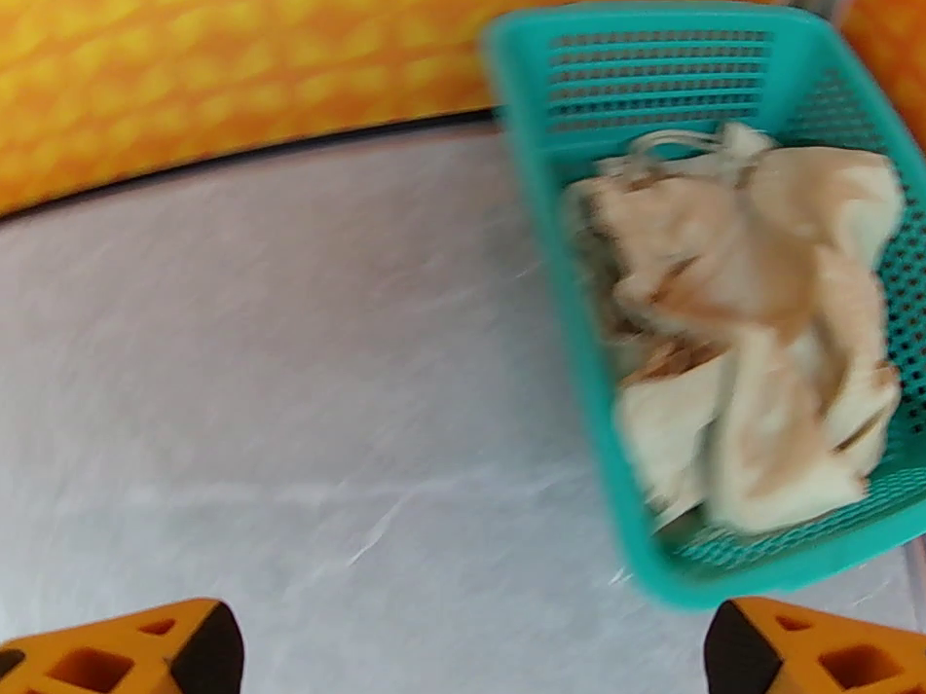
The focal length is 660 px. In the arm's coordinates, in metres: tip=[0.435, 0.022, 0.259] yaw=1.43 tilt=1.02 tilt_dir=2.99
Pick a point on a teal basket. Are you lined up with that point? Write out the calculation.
Teal basket: at (656, 16)
Where the gripper would land, going straight down: (453, 638)
Offset right in the picture ~ 0.129 m
Offset up in the picture ~ 0.342 m
Picture right, in the arm's axes = (cos(yaw), sin(yaw)) = (cos(1.43), sin(1.43)) = (0.140, 0.990)
Picture up, in the arm's axes = (-sin(yaw), cos(yaw)) = (-0.990, 0.140)
Move = offset right * picture right + offset up * picture up = 0.129 * (0.140, 0.990) + 0.342 * (-0.990, 0.140) = (-0.321, 0.176) m
Goal = tip + move = (0.435, 0.022) + (-0.321, 0.176) = (0.114, 0.198) m
Distance to move = sqrt((-0.321)**2 + 0.176**2) = 0.366 m
Lined up (within 0.02 m)? 0.366 >= 0.02, so no
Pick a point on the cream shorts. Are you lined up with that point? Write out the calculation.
Cream shorts: at (743, 336)
Where the gripper would land, going straight down: (453, 638)
Offset right in the picture ~ 0.121 m
Offset up in the picture ~ 0.113 m
Picture right, in the arm's axes = (cos(yaw), sin(yaw)) = (cos(1.43), sin(1.43)) = (0.140, 0.990)
Picture up, in the arm's axes = (-sin(yaw), cos(yaw)) = (-0.990, 0.140)
Move = offset right * picture right + offset up * picture up = 0.121 * (0.140, 0.990) + 0.113 * (-0.990, 0.140) = (-0.095, 0.136) m
Goal = tip + move = (0.435, 0.022) + (-0.095, 0.136) = (0.340, 0.158) m
Distance to move = sqrt((-0.095)**2 + 0.136**2) = 0.166 m
Lined up (within 0.02 m)? 0.166 >= 0.02, so no
